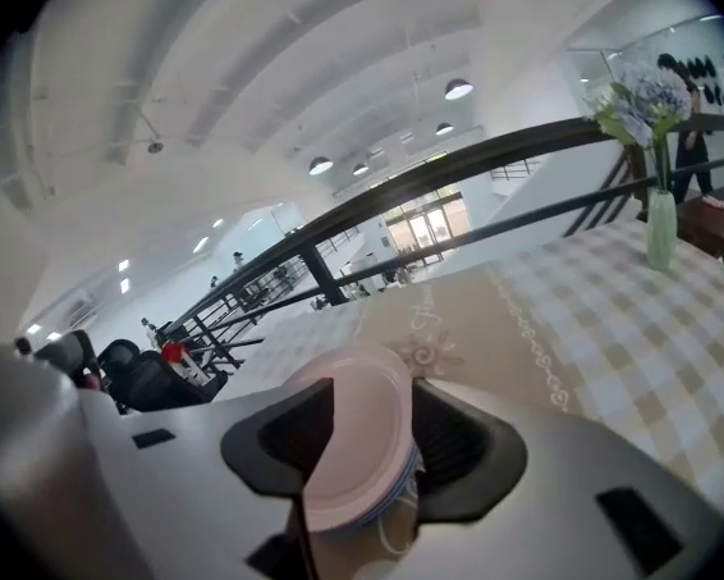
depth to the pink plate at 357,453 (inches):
7.4
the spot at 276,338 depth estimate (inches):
24.5
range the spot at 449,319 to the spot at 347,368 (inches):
7.7
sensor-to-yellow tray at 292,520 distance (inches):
not found
